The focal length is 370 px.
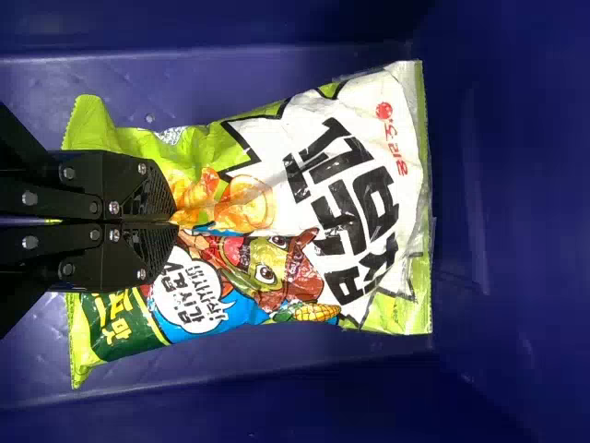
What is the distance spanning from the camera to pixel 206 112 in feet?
0.73

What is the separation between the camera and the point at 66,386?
0.692ft

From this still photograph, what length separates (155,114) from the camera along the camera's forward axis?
0.713 ft

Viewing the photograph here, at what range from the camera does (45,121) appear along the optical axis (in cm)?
20.9

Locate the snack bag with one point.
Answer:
[369,138]
